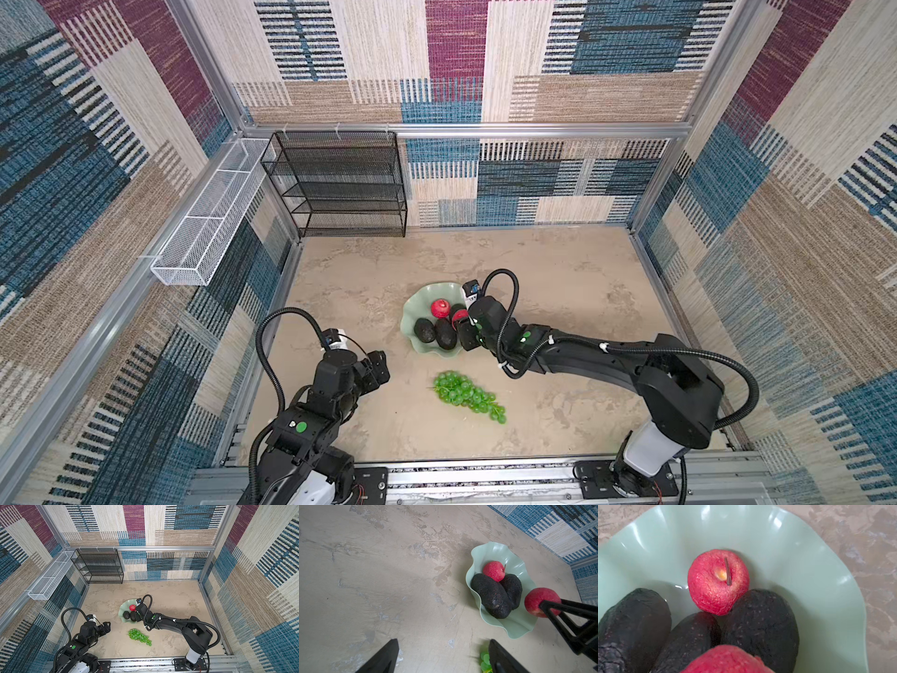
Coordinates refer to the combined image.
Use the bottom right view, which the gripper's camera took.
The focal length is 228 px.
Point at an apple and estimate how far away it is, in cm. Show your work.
Location: (718, 581)
Edge pixels: (695, 604), (738, 556)
Apparent size = √((738 − 695)² + (604 − 556)²) = 64 px
True size ≈ 5.4 cm
Depth = focal length × true size ÷ apparent size = 228 × 5.4 ÷ 64 = 19.2 cm
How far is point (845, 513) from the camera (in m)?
0.26
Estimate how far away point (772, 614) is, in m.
0.16
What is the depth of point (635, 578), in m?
0.22
